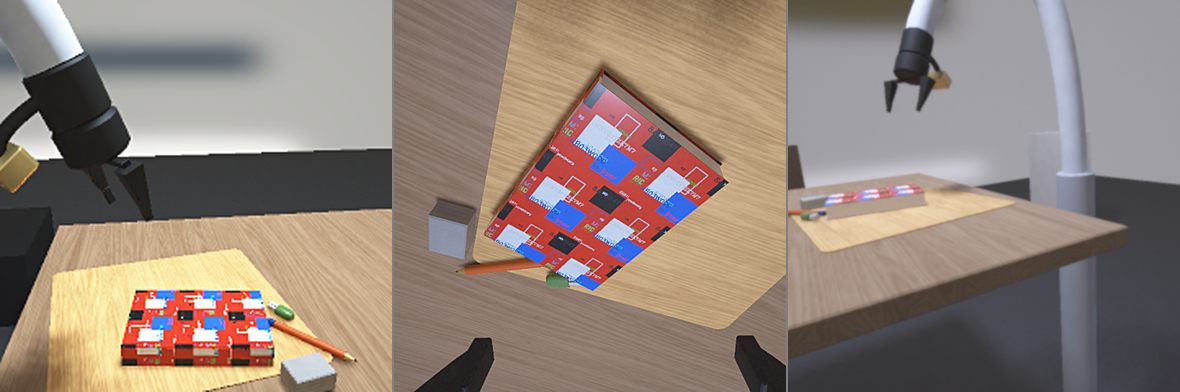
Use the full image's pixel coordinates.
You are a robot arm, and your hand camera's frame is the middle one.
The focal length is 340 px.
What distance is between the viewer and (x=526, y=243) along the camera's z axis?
1.068 feet

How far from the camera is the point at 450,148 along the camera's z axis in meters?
0.305

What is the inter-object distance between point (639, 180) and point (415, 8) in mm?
194

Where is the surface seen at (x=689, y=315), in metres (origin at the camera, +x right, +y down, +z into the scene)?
(0.123, 0.147, 0.415)

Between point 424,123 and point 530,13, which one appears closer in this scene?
point 530,13

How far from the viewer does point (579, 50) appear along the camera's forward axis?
239mm

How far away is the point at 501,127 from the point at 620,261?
161mm

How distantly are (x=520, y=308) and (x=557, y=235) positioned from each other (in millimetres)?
180

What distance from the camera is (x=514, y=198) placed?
0.959 ft

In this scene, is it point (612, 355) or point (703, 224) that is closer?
point (703, 224)

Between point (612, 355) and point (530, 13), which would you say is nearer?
point (530, 13)

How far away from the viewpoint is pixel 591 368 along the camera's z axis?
0.528 m

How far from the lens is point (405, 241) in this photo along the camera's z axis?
38.7 cm

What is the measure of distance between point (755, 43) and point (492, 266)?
32.4 centimetres

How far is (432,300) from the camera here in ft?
1.487

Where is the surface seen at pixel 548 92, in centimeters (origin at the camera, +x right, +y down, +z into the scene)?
(-3.1, -7.8, 26.0)

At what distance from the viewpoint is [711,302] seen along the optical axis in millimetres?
395
